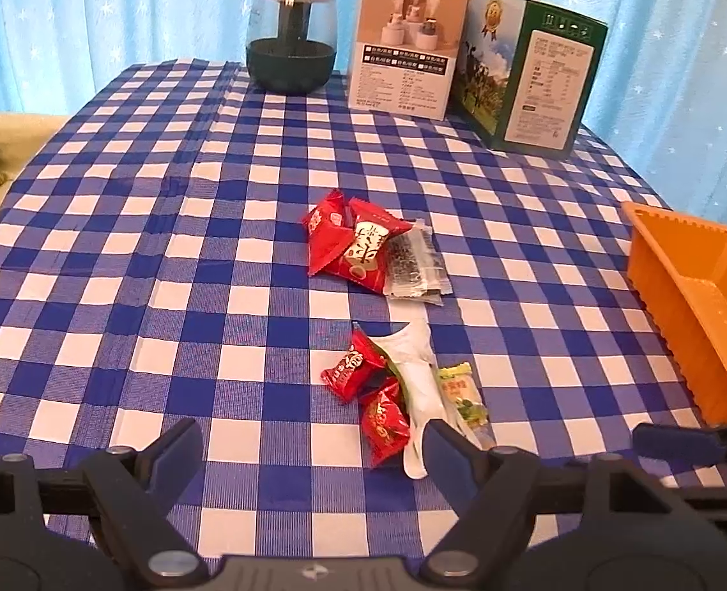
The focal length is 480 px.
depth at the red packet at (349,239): 342 millimeters
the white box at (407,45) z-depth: 552 millimeters
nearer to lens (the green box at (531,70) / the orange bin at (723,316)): the orange bin
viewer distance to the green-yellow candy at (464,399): 282 millimeters
